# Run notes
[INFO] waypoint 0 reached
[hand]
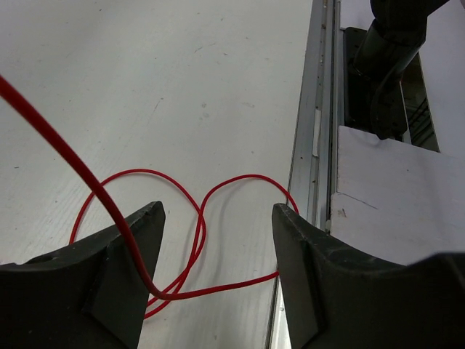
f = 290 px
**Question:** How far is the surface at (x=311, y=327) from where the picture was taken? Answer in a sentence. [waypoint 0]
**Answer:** Judging by eye, the surface at (x=311, y=327) is 82 millimeters from the camera.

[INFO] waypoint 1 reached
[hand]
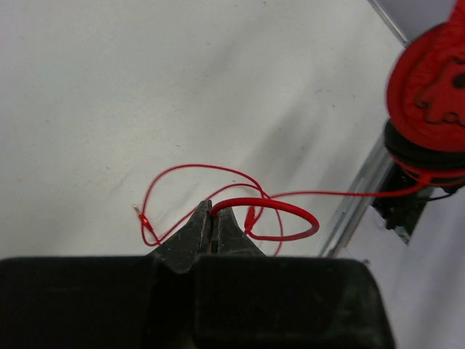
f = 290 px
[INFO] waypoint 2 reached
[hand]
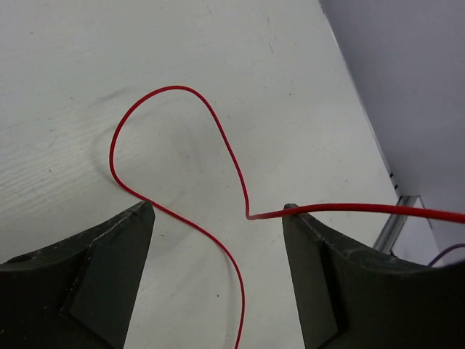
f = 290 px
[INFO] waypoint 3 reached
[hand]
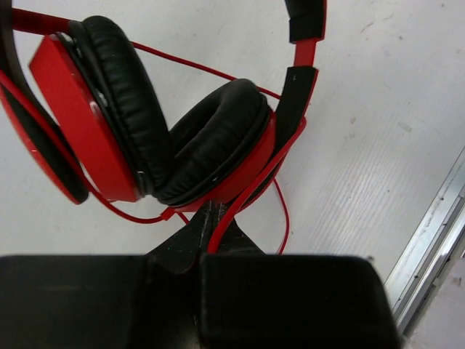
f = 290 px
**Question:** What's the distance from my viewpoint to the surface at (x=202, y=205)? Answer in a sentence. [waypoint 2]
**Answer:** Seen from the camera, the surface at (x=202, y=205) lies at a depth of 295 millimeters.

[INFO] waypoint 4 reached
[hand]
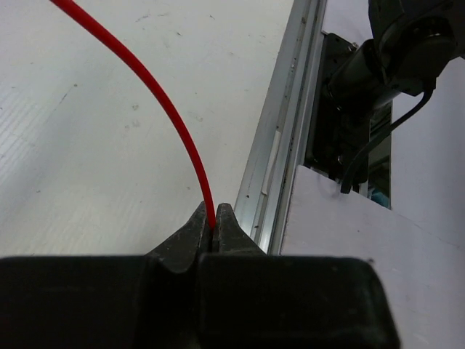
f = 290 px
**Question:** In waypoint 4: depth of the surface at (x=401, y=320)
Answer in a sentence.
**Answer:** The surface at (x=401, y=320) is at a depth of 251 millimeters.

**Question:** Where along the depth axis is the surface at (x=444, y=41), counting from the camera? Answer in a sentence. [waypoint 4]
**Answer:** Relative to the camera, the surface at (x=444, y=41) sits at a depth of 198 millimeters.

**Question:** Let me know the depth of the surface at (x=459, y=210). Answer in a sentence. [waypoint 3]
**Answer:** The surface at (x=459, y=210) sits 281 millimeters from the camera.

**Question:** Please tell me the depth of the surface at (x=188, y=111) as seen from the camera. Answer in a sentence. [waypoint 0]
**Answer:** The z-distance from the camera to the surface at (x=188, y=111) is 317 millimeters.

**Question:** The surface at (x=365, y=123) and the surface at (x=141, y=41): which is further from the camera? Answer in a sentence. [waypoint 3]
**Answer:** Between the surface at (x=141, y=41) and the surface at (x=365, y=123), the one that lies farther from the camera is the surface at (x=141, y=41).

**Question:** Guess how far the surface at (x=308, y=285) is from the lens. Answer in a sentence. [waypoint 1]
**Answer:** The surface at (x=308, y=285) appears at a camera distance of 32 millimeters.

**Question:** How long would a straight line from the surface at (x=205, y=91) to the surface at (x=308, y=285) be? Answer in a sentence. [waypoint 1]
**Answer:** The surface at (x=308, y=285) lies at a distance from the surface at (x=205, y=91) of about 384 millimeters.

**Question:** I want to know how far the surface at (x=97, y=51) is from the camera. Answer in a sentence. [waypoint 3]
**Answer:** The distance from the camera to the surface at (x=97, y=51) is 109 millimeters.

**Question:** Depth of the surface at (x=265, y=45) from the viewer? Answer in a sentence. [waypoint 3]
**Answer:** From the lens, the surface at (x=265, y=45) is about 323 millimeters away.

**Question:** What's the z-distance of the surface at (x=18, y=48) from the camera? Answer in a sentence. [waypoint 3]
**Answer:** The surface at (x=18, y=48) lies at roughly 379 millimeters from the camera.

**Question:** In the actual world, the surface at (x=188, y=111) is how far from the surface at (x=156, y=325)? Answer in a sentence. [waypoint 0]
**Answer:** The surface at (x=156, y=325) lies at a distance from the surface at (x=188, y=111) of about 213 millimeters.

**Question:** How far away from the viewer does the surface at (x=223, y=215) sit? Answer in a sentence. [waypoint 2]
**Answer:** The camera sees the surface at (x=223, y=215) at a depth of 309 millimeters.

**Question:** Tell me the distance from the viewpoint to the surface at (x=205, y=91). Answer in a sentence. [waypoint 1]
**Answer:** The surface at (x=205, y=91) sits 392 millimeters from the camera.

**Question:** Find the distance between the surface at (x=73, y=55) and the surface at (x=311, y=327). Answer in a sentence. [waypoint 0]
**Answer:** The estimated distance from the surface at (x=311, y=327) to the surface at (x=73, y=55) is 394 millimeters.

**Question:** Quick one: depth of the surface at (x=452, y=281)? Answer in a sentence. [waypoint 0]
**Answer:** Looking through the camera, the surface at (x=452, y=281) is about 35 millimeters away.

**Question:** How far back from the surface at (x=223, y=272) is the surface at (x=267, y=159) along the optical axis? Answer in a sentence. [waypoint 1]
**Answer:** The depth gap between the surface at (x=223, y=272) and the farther surface at (x=267, y=159) is 383 millimeters.

